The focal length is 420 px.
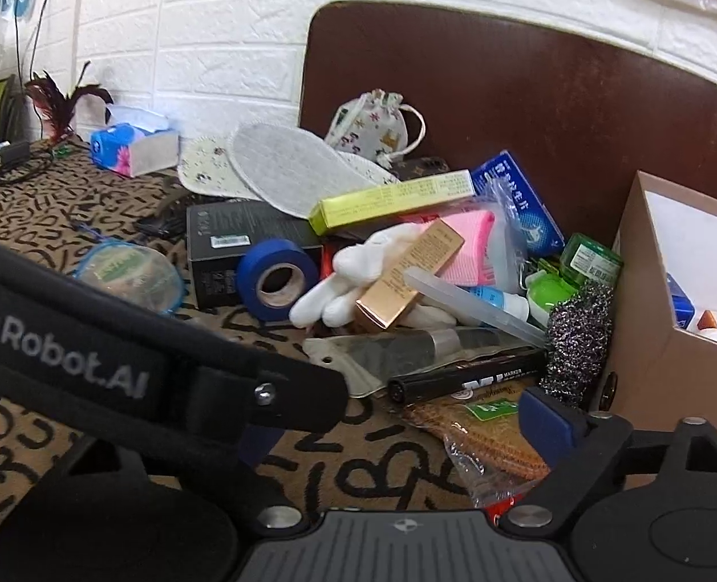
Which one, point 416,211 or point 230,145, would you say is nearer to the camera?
point 416,211

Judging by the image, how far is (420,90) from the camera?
0.41m

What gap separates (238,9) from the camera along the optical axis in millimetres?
483

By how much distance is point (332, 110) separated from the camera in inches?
18.59

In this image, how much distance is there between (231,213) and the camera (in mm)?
355

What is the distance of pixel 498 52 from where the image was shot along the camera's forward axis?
14.04 inches

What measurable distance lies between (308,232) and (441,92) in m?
0.21

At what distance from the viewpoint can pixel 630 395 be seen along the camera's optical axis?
164 millimetres

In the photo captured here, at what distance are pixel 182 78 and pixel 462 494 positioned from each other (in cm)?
66.8

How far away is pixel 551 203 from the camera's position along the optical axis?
391mm

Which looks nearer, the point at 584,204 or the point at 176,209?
the point at 584,204

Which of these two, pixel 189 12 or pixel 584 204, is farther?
pixel 189 12

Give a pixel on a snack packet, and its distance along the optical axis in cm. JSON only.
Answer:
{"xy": [484, 428], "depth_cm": 20.6}

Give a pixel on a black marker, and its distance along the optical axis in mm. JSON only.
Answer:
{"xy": [467, 374], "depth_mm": 231}

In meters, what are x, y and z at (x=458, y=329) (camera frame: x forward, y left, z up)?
(0.270, -0.064, -0.025)

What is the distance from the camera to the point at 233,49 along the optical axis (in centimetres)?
51.3

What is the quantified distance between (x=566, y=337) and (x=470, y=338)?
2.46 inches

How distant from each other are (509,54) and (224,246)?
0.32 metres

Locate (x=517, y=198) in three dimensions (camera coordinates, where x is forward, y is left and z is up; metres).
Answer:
(0.391, -0.154, 0.091)
